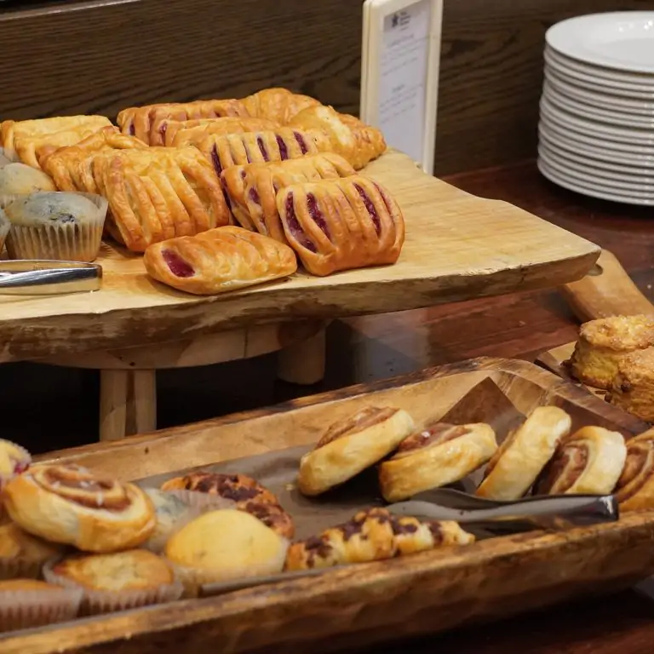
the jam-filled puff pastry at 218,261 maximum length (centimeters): 10.4
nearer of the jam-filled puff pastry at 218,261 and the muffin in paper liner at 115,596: muffin in paper liner
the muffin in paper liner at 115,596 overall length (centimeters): 7.2
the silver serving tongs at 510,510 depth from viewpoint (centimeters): 106.2
